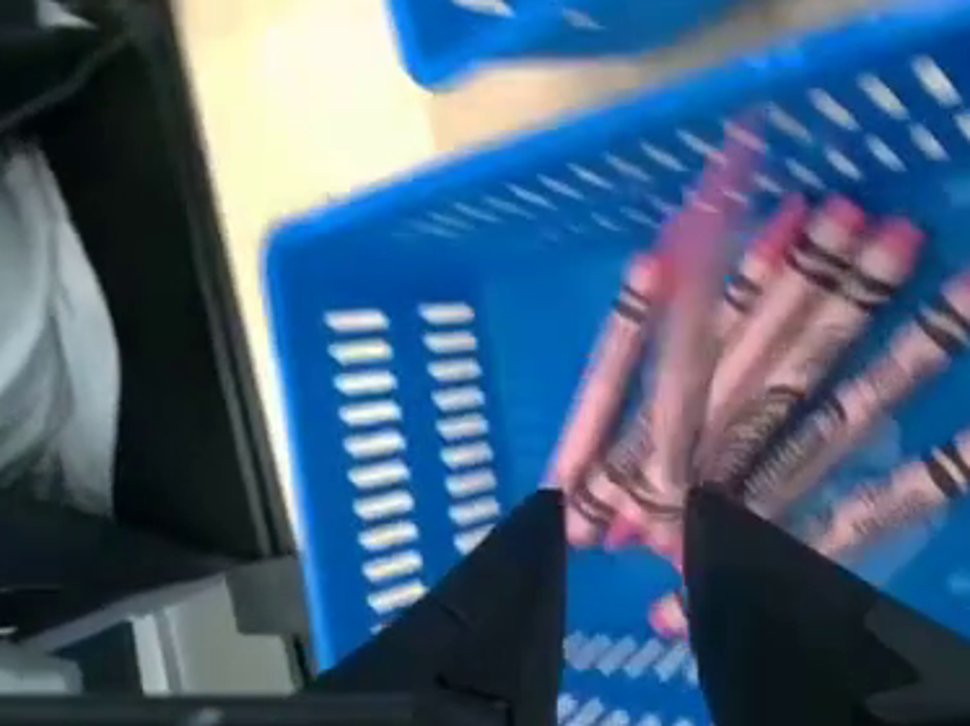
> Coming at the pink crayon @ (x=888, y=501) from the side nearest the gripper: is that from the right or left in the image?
left
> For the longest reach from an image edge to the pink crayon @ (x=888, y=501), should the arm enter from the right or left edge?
left
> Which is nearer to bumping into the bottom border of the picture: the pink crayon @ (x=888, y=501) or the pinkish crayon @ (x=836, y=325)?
the pink crayon
